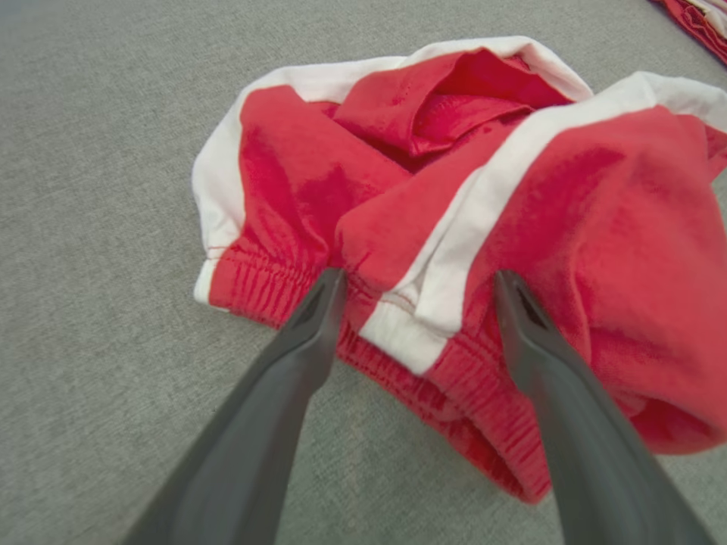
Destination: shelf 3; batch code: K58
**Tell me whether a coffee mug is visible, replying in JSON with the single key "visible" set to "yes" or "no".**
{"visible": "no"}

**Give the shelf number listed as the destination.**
The destination is shelf 3.

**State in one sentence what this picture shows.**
A crumpled red garment with white stripes lies on a grey surface between two dark gripper fingers.

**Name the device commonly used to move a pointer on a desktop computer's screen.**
A mouse is commonly used to move the pointer.

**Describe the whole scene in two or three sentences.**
A bunched-up red piece of clothing with white trim and a gathered edge rests on a plain grey surface. Two dark gripper fingers reach in from the bottom of the view. Part of another red and white cloth item shows in the top right corner.

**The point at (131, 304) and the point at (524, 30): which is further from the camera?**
the point at (524, 30)

